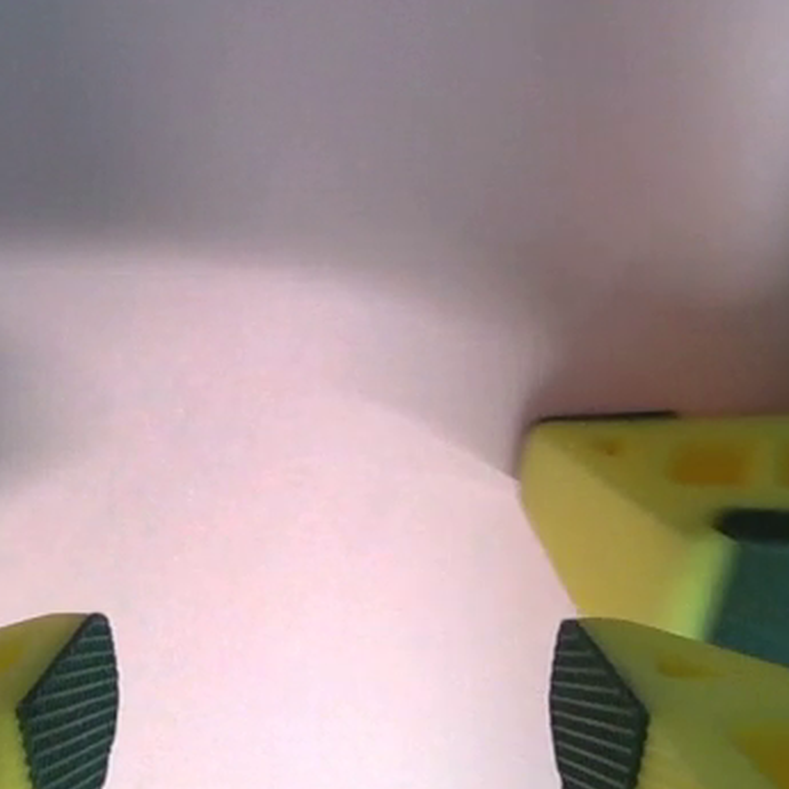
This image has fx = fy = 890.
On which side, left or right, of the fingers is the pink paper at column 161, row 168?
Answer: left
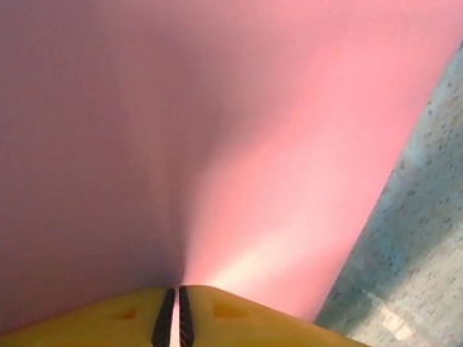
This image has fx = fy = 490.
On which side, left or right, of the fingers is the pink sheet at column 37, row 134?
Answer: left
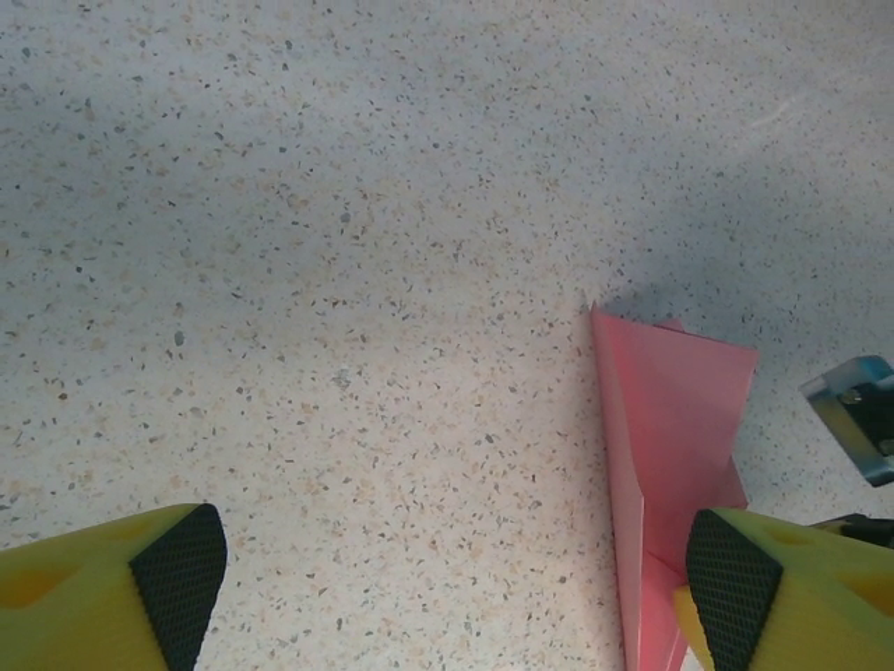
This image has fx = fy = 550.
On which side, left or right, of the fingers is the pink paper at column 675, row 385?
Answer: right
